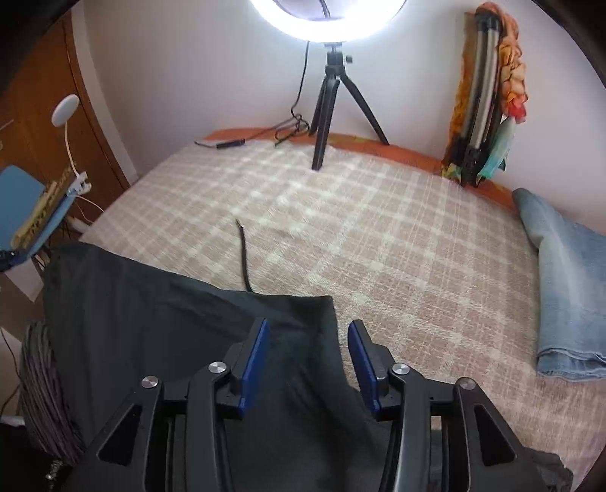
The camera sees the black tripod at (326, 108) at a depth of 300 mm.
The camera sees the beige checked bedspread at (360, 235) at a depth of 245 mm.
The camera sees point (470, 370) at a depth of 144 mm.
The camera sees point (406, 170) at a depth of 320 mm.
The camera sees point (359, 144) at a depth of 388 mm.
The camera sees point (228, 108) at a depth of 508 mm.
